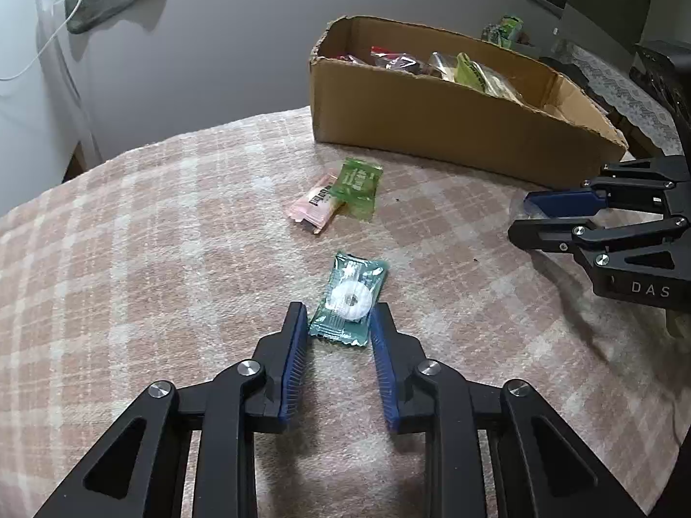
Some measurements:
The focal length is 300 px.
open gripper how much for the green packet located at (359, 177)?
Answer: 0.024 m
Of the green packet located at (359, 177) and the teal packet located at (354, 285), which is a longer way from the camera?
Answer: The green packet
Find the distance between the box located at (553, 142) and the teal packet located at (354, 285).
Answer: 0.167 m
